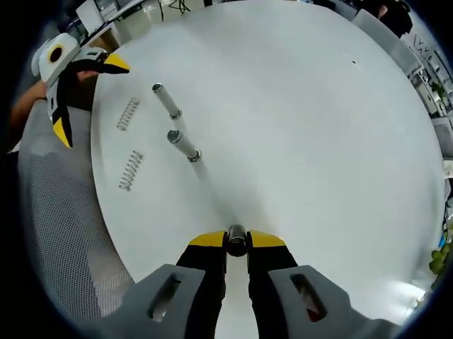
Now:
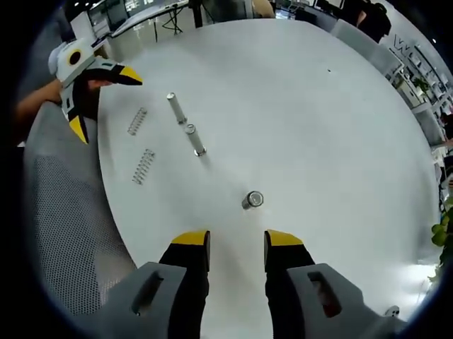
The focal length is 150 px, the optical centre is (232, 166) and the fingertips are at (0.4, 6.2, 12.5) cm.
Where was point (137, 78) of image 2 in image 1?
[123, 65]
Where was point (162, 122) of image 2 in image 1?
[154, 115]
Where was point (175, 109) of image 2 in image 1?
[165, 102]
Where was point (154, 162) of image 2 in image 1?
[142, 165]
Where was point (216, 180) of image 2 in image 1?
[208, 186]
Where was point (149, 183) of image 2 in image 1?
[136, 190]
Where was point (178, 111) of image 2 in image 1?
[169, 104]
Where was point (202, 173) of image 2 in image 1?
[194, 179]
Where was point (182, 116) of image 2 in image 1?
[175, 109]
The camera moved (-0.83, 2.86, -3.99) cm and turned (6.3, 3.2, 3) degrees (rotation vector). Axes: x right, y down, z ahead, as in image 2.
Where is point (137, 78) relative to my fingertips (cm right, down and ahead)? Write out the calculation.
Same point in image 1: (123, 65)
Lens distortion: too large to triangulate
Depth: about 17.5 cm
Right of the camera: about -15.3 cm
Down from the camera: about -14.4 cm
From the fingertips = (right, down, depth) - fingertips = (-15.3, -14.4, 17.5) - (0.4, 6.2, 12.5) = (-15.7, -20.6, 5.0) cm
Between the fingers? no
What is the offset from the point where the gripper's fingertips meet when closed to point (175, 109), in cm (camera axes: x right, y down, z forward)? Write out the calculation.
Same point in image 1: (165, 102)
Lens distortion: too large to triangulate
Depth: about 19.4 cm
Right of the camera: about -8.1 cm
Down from the camera: about -8.2 cm
From the fingertips = (right, down, depth) - fingertips = (-8.1, -8.2, 19.4) - (0.4, 6.2, 12.5) = (-8.5, -14.4, 6.9) cm
Between the fingers? no
